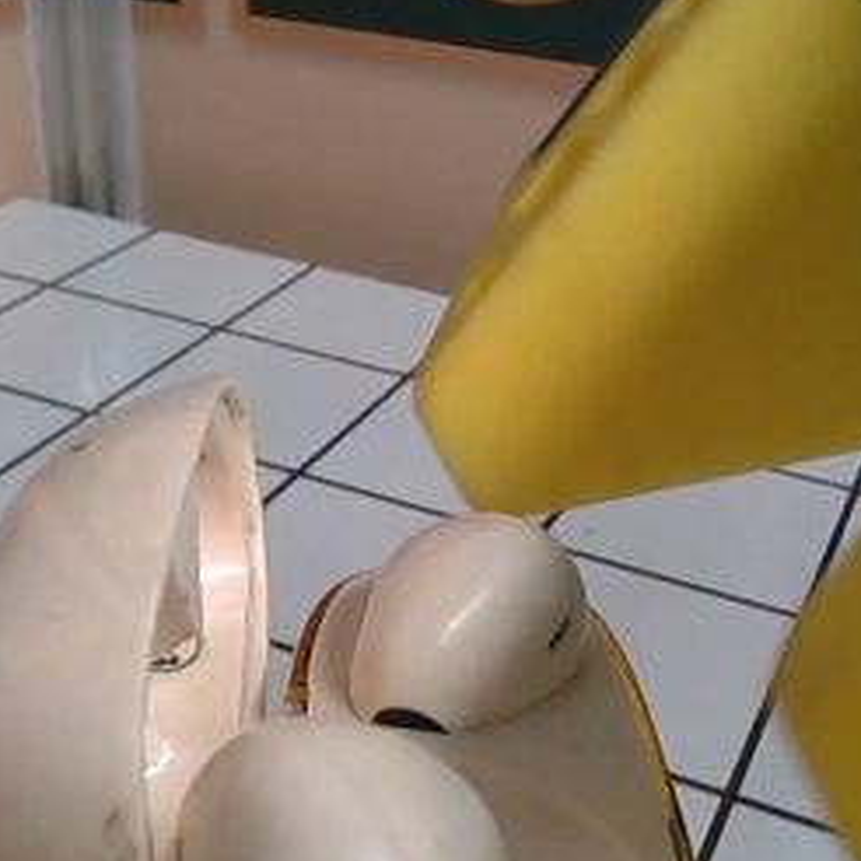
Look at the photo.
(1) In this frame rotated by 180 degrees, is the earbud seen at [481, 617] to the right or left of the lid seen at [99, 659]?
Solution: Left
(2) From the camera's view, which way should the lid not be slid if it is meant to get closer to the earbud seen at [481, 617] sideways: left or right?
Solution: Left
